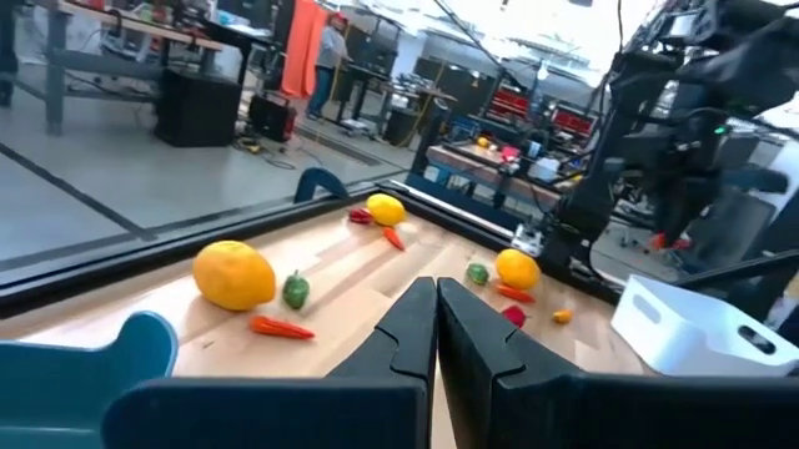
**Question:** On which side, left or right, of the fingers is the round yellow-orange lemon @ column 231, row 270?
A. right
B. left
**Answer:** B

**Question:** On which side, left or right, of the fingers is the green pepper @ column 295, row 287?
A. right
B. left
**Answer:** B

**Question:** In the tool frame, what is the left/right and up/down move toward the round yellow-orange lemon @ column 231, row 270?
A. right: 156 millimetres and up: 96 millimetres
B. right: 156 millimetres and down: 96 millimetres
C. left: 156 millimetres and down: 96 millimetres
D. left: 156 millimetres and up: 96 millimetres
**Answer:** C

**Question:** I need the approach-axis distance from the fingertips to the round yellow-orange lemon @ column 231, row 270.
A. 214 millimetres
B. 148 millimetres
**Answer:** A

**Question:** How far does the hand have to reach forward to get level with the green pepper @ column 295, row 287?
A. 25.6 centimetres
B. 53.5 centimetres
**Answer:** A

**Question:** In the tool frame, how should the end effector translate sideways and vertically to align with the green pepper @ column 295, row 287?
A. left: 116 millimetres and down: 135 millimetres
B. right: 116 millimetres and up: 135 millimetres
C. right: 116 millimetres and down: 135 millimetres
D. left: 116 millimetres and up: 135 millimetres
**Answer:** A

